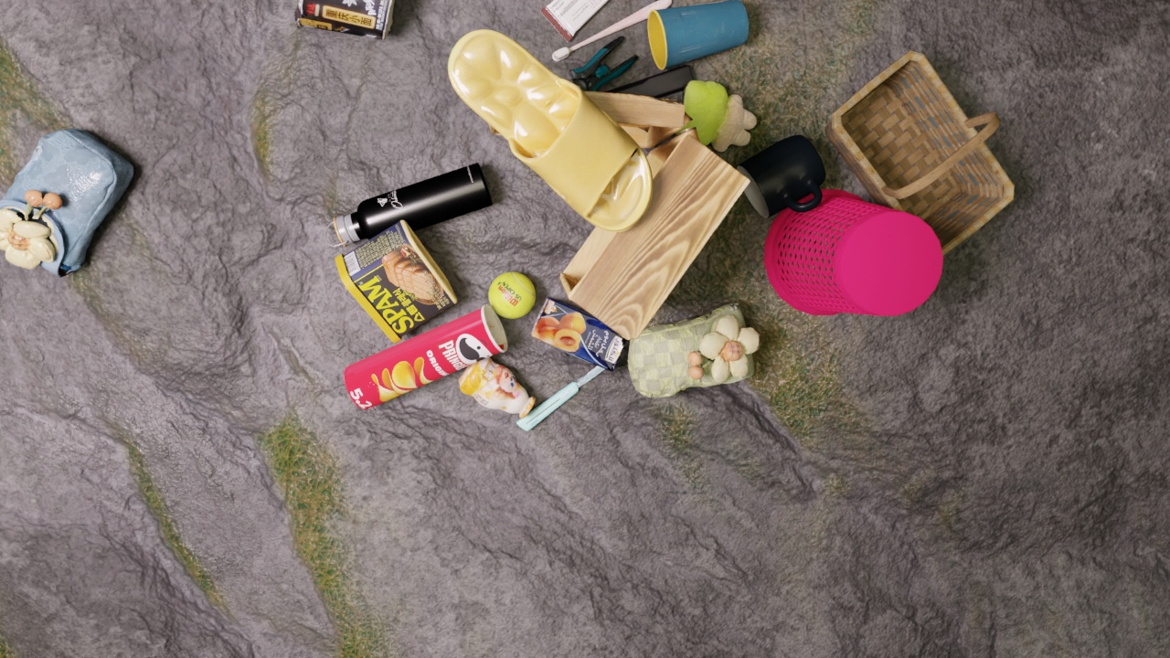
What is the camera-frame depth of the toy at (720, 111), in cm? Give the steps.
Edge pixels: (686, 115), (756, 116)
Physical size across the line of sight: about 9.6 cm
Size in the image = sqrt((756 - 686)^2 + (116 - 115)^2) = 70 px
Focal length: about 840 px
Depth = focal length * physical size / size in the image = 840 * 9.6 / 70 = 115.2 cm
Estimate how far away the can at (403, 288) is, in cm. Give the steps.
Edge pixels: (369, 240), (424, 323)
Physical size across the line of sight: about 13.5 cm
Size in the image = sqrt((424 - 369)^2 + (323 - 240)^2) = 100 px
Depth = focal length * physical size / size in the image = 840 * 13.5 / 100 = 113.4 cm
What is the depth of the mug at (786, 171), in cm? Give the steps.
Edge pixels: (744, 192), (824, 165)
Physical size across the line of sight: about 11.5 cm
Size in the image = sqrt((824 - 744)^2 + (192 - 165)^2) = 84 px
Depth = focal length * physical size / size in the image = 840 * 11.5 / 84 = 115.0 cm
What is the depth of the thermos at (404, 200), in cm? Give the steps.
Edge pixels: (334, 233), (486, 182)
Physical size across the line of sight: about 21.8 cm
Size in the image = sqrt((486 - 334)^2 + (233 - 182)^2) = 160 px
Depth = focal length * physical size / size in the image = 840 * 21.8 / 160 = 114.5 cm
